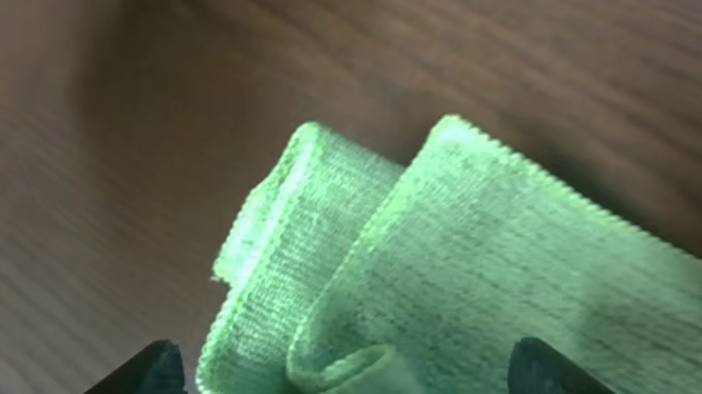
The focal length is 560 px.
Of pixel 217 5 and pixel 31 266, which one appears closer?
pixel 31 266

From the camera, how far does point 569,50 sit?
0.223 m

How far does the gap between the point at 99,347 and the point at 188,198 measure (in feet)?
0.210

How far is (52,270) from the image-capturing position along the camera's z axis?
8.51 inches

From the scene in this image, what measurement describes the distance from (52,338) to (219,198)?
0.269 feet

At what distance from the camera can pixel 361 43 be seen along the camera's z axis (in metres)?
0.233

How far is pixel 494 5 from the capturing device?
0.232 m

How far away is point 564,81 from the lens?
0.718ft

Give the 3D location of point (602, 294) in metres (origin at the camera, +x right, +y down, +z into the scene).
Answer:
(0.079, 0.031, 0.176)

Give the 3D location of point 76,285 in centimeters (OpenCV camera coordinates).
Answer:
(-10.7, 3.5, 21.3)

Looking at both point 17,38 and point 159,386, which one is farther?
point 17,38

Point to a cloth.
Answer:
(480, 270)

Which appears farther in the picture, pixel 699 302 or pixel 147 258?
pixel 147 258

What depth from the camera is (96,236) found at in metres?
0.219

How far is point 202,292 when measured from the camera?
20.8 centimetres

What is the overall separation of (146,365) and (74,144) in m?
0.181

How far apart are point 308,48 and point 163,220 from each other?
94mm

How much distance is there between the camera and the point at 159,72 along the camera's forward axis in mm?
239
